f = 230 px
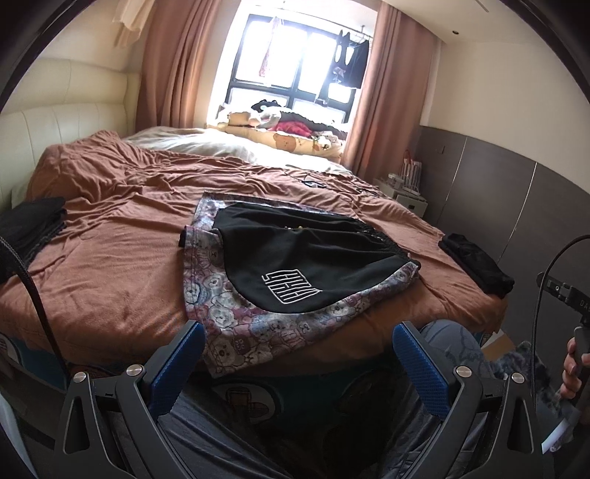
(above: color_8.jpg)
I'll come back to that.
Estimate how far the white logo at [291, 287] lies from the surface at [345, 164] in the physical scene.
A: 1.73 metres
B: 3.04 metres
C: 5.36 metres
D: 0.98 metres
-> A
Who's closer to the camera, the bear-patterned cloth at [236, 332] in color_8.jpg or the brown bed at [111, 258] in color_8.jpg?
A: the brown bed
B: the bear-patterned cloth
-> B
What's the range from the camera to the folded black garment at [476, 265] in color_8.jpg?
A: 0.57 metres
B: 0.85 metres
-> A
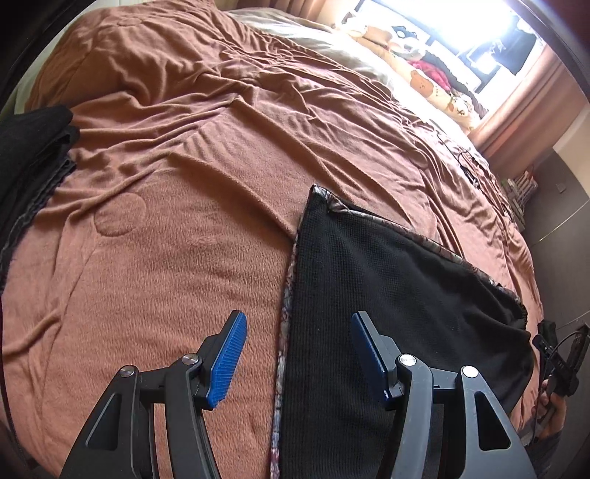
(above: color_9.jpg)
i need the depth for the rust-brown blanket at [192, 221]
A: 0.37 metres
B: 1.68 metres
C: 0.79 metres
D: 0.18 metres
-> D
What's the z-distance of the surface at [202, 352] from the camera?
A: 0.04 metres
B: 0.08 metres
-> B
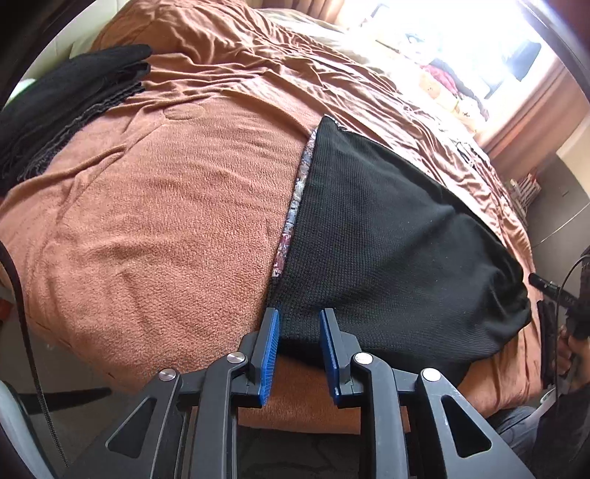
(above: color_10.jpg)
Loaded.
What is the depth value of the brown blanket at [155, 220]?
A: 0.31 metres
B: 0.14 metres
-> B
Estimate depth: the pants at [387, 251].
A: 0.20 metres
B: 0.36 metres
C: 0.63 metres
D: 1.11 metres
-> A
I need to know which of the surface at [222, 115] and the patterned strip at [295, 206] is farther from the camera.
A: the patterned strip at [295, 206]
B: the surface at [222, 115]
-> B
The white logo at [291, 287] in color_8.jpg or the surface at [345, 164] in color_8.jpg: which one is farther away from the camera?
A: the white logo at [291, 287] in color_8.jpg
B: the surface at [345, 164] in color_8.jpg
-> B
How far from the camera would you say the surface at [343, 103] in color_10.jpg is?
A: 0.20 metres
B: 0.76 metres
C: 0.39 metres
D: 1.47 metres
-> C
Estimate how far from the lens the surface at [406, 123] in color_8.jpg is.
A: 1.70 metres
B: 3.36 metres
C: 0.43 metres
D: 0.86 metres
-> A
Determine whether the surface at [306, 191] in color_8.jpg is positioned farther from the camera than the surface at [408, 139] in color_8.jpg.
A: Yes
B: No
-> B
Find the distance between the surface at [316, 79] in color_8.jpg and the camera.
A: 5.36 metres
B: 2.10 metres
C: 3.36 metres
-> B
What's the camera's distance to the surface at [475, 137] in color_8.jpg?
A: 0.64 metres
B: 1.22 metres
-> B
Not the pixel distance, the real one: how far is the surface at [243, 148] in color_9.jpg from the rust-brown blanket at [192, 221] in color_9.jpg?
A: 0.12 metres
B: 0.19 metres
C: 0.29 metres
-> A
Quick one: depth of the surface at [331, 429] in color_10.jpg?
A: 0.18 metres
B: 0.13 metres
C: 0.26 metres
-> B
